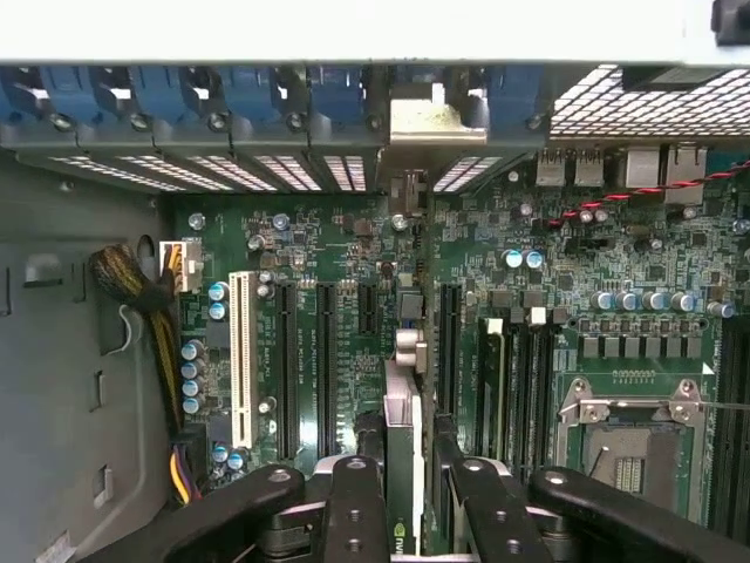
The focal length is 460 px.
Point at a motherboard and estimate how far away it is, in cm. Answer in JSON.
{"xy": [564, 337], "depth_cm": 23.2}
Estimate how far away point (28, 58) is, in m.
0.077
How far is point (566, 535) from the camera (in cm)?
9.3
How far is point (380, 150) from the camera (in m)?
0.126
